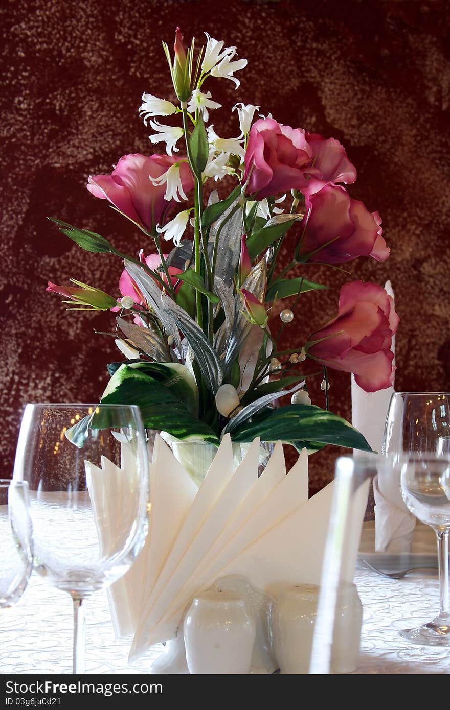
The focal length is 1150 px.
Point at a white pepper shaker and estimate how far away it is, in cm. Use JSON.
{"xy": [219, 634], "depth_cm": 80.9}
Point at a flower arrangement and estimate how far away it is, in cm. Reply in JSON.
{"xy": [235, 269], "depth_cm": 97.0}
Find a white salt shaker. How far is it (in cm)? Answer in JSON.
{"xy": [295, 628], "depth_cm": 81.9}
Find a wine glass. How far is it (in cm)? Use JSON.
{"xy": [85, 498], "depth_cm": 73.3}
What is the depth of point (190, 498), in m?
0.89
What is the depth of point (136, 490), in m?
0.74
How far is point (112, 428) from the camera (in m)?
0.75
